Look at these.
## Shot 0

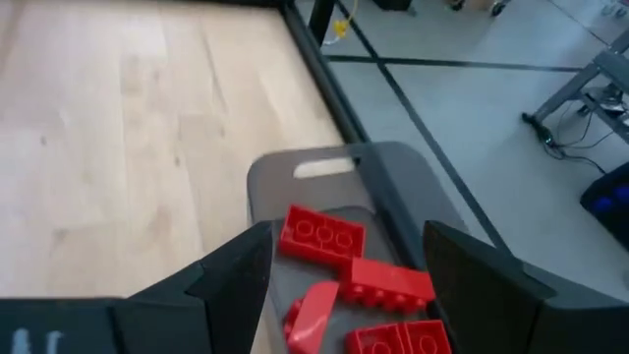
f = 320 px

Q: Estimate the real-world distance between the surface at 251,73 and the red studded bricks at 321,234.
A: 0.7 feet
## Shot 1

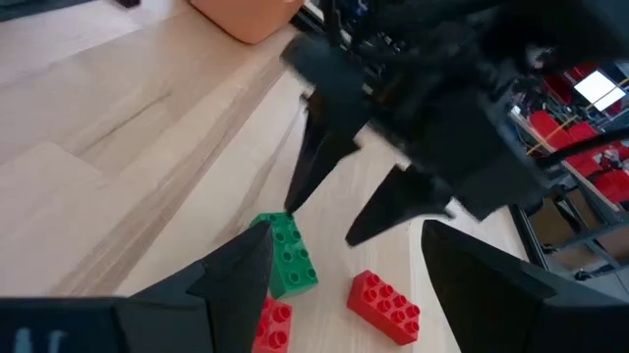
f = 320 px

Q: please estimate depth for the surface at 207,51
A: 1.2 feet
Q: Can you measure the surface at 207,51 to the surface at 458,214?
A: 1.4 feet
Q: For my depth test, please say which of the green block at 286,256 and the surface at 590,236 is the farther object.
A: the surface at 590,236
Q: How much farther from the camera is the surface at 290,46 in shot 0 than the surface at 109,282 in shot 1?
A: 0.8 feet
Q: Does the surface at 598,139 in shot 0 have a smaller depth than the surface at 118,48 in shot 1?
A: no
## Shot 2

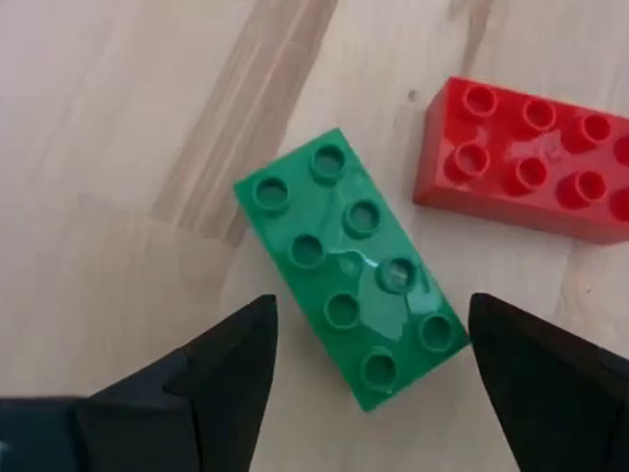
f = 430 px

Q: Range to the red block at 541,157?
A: 0.4 feet
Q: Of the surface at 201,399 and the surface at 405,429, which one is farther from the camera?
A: the surface at 405,429
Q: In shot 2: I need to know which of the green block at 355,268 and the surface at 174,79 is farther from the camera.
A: the surface at 174,79
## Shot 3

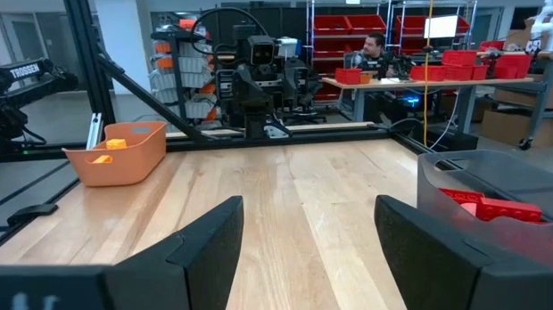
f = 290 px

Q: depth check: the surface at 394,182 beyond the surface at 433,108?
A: no
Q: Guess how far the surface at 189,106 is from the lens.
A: 9.9 feet
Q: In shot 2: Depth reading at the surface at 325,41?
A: 0.4 feet
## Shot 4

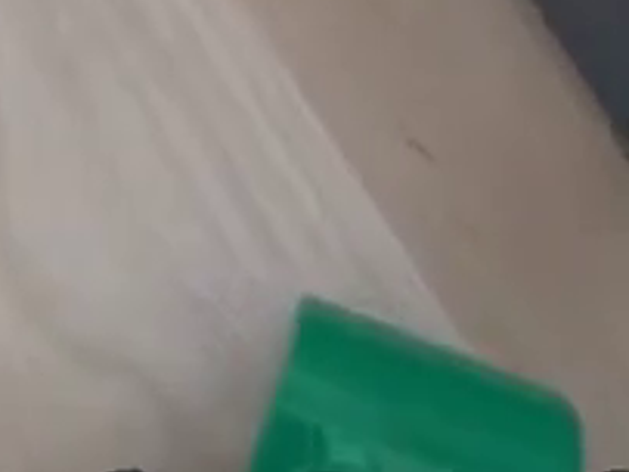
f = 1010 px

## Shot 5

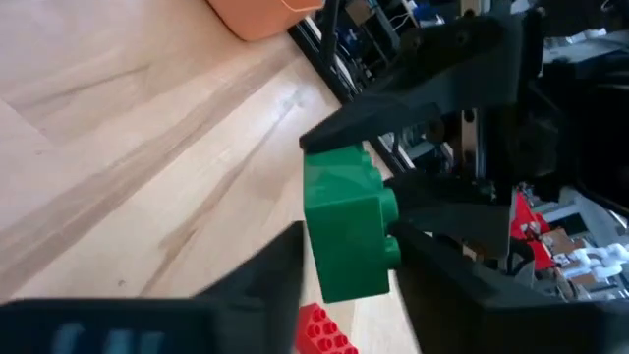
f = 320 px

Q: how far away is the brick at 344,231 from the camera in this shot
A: 0.3 feet
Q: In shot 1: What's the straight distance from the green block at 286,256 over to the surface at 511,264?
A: 0.6 feet
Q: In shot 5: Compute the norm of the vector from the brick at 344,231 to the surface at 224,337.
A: 0.2 feet
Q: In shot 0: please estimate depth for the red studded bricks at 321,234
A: 0.8 feet
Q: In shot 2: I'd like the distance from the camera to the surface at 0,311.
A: 0.4 feet
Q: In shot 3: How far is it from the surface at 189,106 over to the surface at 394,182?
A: 9.2 feet
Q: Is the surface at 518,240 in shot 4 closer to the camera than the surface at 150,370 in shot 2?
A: no
